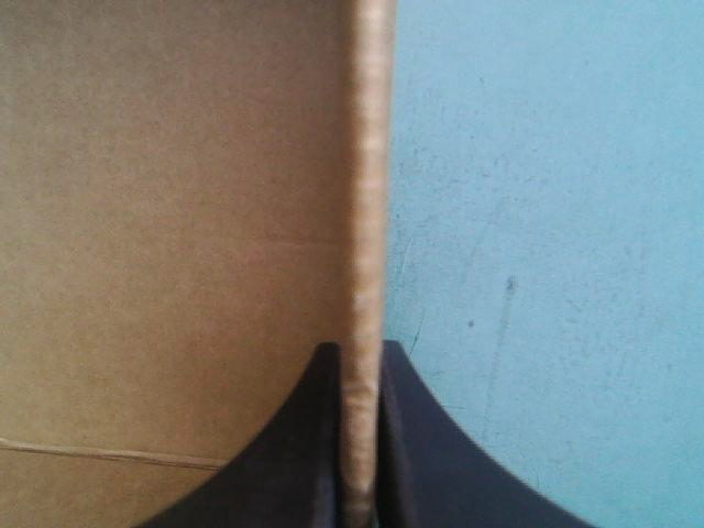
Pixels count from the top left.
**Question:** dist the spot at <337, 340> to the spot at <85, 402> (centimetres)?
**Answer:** 8.5 centimetres

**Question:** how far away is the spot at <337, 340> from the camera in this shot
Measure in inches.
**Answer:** 6.8 inches

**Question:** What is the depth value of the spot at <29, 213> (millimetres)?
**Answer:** 170 millimetres

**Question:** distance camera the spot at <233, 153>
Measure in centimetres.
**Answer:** 16.3 centimetres

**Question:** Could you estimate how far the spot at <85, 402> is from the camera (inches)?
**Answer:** 7.0 inches

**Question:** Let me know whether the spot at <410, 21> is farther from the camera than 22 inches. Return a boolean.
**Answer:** False

